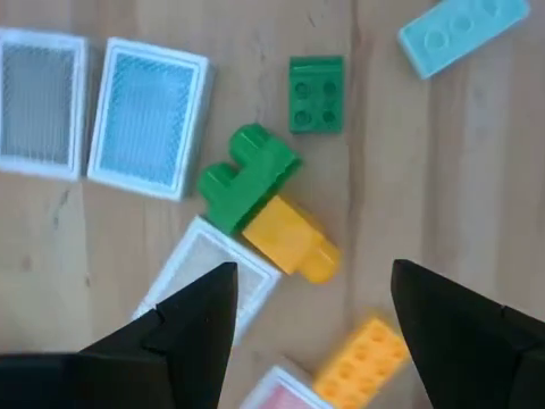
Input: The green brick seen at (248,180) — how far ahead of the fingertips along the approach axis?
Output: Approx. 113 mm.
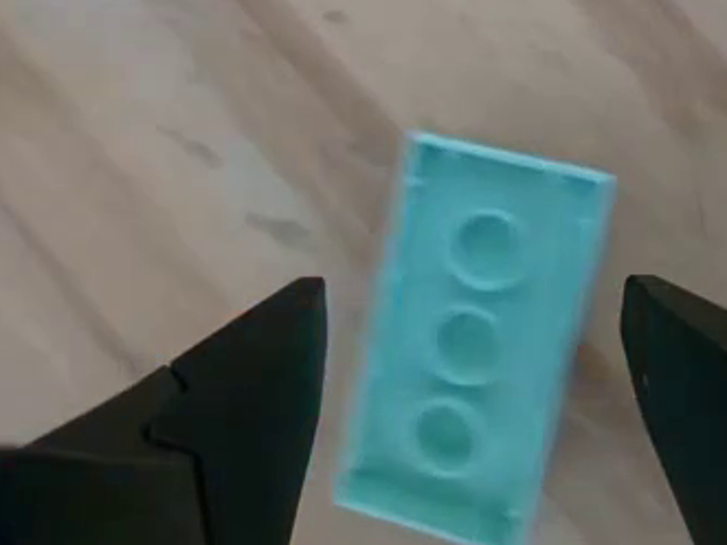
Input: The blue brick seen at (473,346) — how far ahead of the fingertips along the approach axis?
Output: Approx. 8 mm.
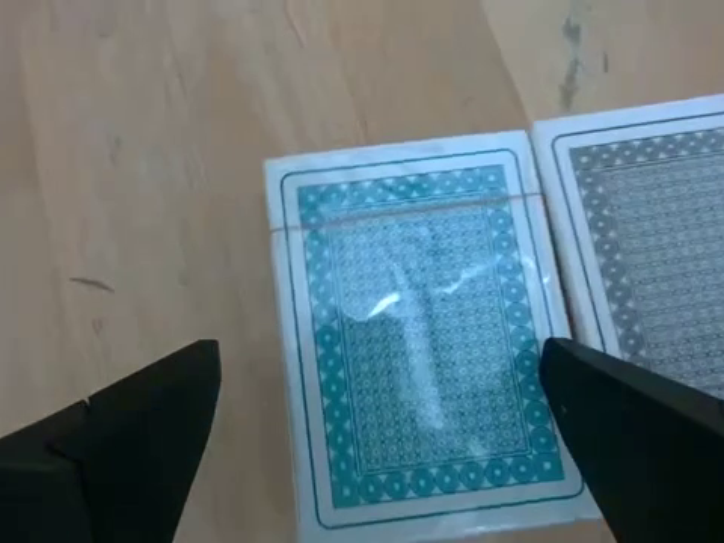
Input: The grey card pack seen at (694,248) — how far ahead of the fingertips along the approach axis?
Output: Approx. 14 mm.
